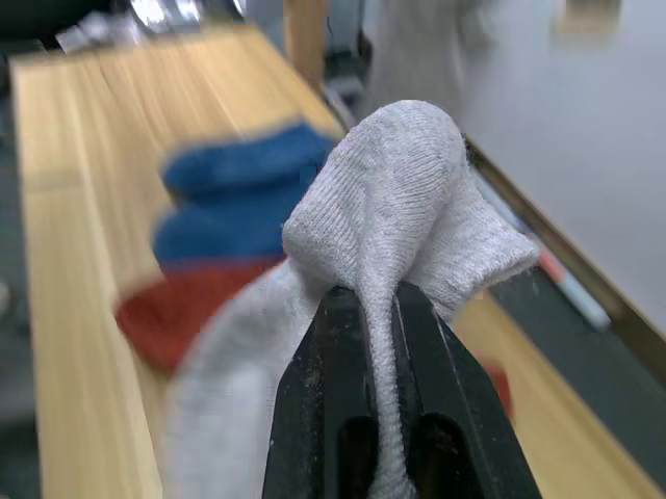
Of the spot at <186, 108> and the spot at <380, 318>, the one farther from the camera is the spot at <186, 108>.
The spot at <138, 233> is at a depth of 0.312 metres.
Relative to the camera, the spot at <108, 351> sits at a depth of 0.253 metres.
The range from the camera to the spot at <47, 376> is 0.236 metres.
The depth of the spot at <476, 268> is 0.096 metres.
The distance from the camera to the spot at <443, 381> is 0.064 metres.
